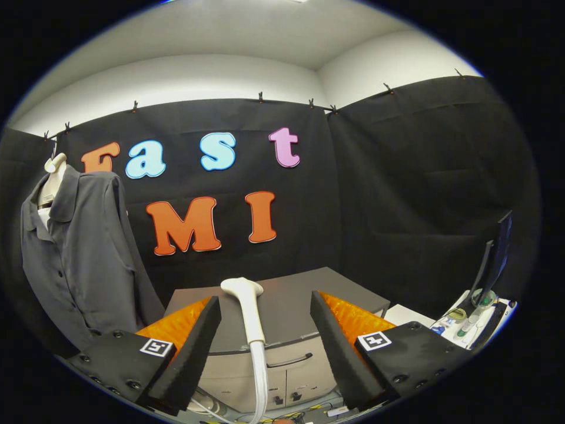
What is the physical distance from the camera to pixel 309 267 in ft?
3.84

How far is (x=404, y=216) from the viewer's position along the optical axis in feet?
2.74

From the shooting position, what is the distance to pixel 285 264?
1.10 meters

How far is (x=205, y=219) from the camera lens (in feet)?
2.85

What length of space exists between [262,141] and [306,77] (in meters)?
1.29

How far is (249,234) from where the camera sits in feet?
3.25

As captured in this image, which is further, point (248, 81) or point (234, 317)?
point (248, 81)

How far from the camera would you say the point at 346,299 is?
0.40 m

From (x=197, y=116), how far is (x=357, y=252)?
53.17 inches

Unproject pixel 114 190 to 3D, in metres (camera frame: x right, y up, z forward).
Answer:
(-0.342, 0.054, 0.270)

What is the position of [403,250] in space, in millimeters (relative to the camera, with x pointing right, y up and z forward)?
(650, -227, 834)

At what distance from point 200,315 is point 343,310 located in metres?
0.10

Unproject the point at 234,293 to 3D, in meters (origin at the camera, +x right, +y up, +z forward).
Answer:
(-0.114, -0.230, 0.414)

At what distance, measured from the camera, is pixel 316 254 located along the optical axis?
1182 millimetres

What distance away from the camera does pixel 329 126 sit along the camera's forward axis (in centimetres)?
123.6

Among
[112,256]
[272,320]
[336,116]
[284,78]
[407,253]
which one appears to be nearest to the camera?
[112,256]

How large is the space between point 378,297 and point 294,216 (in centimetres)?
78.8

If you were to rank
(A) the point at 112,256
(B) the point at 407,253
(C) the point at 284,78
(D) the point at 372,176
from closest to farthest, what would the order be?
(A) the point at 112,256, (B) the point at 407,253, (D) the point at 372,176, (C) the point at 284,78

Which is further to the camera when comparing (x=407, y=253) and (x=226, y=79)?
(x=226, y=79)

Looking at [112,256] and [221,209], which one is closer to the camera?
[112,256]

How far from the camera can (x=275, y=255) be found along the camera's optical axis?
106.8 centimetres

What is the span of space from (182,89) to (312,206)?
1391 mm

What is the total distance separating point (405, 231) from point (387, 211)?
16.9 centimetres
